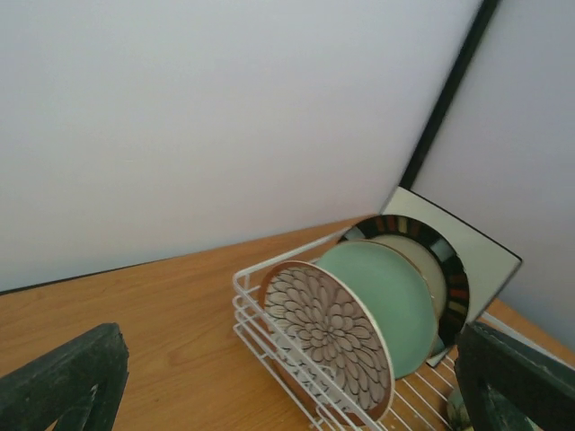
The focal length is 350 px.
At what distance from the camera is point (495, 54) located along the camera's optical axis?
78.2cm

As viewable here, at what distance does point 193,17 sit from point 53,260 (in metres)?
0.41

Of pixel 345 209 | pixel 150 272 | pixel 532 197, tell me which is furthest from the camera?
pixel 345 209

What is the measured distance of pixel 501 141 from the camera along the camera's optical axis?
794mm

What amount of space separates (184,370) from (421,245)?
36.5 centimetres

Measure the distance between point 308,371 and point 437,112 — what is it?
73.3 centimetres

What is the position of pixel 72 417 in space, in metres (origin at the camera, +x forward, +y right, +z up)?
(0.079, -0.048, -0.046)

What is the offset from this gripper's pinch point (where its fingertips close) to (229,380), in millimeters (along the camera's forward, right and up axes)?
(369, -74, -182)

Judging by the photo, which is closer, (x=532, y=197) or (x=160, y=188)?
(x=160, y=188)

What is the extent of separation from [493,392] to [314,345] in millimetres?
391

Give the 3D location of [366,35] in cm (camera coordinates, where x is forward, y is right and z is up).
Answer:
(65.1, 15.2, 33.8)

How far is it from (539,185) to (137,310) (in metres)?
0.83

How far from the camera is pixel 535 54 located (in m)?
0.72

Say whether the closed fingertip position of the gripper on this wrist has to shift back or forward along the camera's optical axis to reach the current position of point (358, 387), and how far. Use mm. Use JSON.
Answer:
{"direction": "forward", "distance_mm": 311}

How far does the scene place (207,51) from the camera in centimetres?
49.9

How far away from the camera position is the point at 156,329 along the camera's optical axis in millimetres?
503

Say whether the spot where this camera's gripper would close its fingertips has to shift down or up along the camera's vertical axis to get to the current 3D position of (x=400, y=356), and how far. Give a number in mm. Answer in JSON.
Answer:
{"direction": "down", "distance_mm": 150}

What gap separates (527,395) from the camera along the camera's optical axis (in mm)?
67

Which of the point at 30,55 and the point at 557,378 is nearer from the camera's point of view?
the point at 557,378

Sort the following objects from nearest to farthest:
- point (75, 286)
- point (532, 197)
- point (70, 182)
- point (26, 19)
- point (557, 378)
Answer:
1. point (557, 378)
2. point (26, 19)
3. point (70, 182)
4. point (75, 286)
5. point (532, 197)

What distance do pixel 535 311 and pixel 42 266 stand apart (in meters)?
0.97

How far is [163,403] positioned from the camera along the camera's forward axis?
417 mm

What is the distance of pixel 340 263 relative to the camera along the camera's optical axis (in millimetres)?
516

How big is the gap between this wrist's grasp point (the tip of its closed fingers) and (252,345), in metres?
0.46

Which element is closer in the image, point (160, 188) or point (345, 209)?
point (160, 188)

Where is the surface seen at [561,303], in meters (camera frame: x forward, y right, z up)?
(0.739, 0.590, -0.186)

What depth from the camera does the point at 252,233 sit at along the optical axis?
30.07 inches
